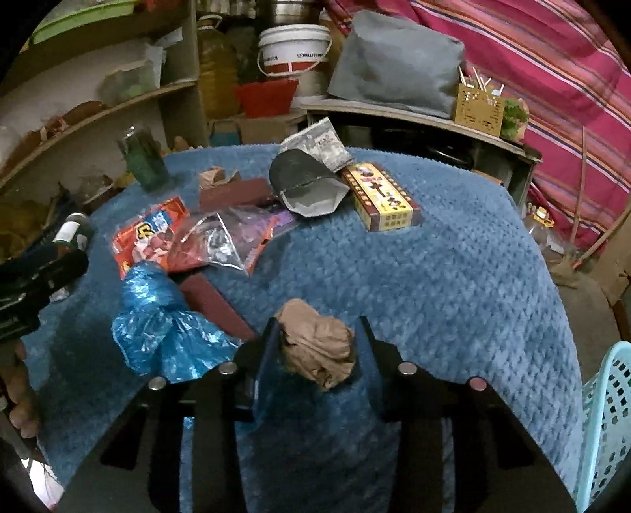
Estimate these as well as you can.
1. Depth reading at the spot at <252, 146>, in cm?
41.8
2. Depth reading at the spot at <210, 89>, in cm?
68.7
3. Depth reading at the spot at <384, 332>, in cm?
15.3
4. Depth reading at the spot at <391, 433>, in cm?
10.2
